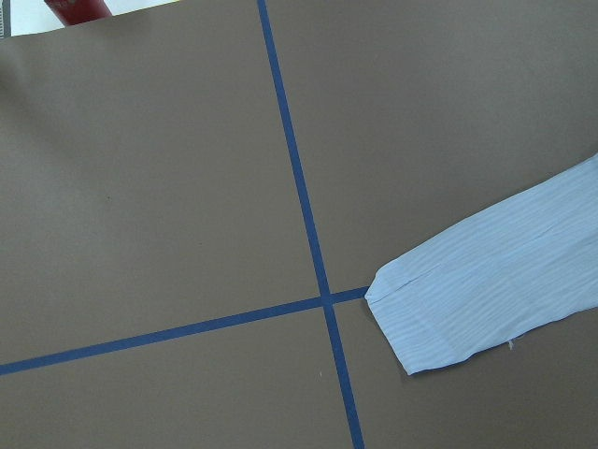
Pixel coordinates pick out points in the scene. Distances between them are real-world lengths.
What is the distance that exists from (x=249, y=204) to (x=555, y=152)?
33.1 cm

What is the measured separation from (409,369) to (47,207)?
0.421 meters

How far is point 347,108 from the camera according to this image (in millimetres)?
489

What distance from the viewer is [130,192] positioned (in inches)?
18.89

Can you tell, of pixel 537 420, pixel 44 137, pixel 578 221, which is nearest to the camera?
pixel 537 420

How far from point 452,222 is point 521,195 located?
3.03 inches

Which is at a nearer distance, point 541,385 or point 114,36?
point 541,385

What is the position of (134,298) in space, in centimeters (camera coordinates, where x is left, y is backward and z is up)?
(17.1, -44.9, -7.4)

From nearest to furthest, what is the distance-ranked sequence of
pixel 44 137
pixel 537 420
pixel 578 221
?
pixel 537 420 < pixel 578 221 < pixel 44 137

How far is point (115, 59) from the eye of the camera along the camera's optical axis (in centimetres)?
52.6

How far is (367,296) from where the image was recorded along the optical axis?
43.1cm

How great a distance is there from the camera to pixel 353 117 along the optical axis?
1.595 feet

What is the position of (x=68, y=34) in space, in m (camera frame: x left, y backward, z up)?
(0.288, -0.541, 0.241)

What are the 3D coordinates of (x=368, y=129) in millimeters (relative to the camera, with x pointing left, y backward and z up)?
(-77, -481, 108)

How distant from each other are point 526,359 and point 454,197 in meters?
0.170

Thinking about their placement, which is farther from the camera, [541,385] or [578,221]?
[578,221]

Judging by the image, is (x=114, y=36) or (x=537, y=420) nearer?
(x=537, y=420)

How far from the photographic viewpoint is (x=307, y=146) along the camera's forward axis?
1.576ft

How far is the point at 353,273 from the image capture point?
44.1cm

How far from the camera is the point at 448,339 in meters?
0.416

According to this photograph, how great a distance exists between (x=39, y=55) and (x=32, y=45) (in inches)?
0.80

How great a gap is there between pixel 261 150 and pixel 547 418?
15.13 inches

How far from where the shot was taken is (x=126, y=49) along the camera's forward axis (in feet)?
1.737
